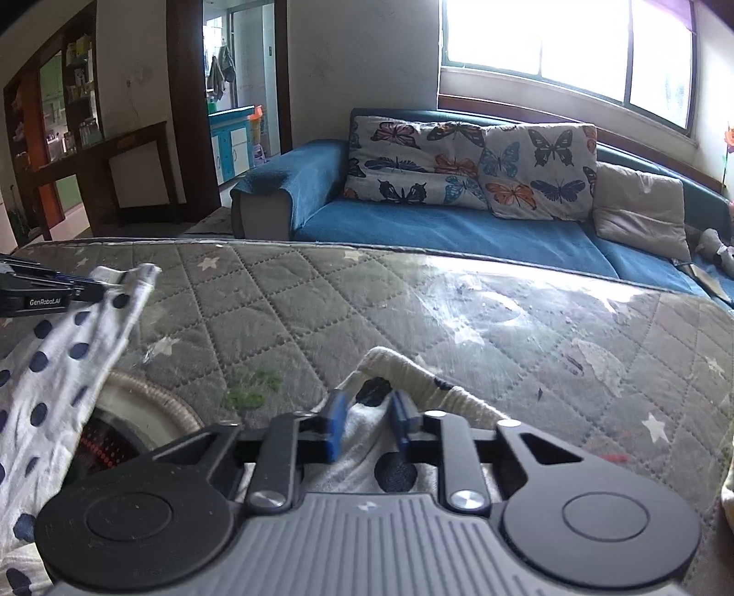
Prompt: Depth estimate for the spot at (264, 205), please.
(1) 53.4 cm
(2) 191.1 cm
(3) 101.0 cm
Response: 3

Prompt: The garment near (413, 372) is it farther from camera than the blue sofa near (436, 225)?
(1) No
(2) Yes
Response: 1

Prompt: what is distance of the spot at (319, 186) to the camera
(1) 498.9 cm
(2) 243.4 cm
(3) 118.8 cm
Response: 3

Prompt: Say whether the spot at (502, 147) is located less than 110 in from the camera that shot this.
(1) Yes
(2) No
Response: 1

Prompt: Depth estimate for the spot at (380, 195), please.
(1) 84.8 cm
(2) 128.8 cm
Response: 2

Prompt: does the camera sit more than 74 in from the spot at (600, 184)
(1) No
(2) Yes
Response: 1

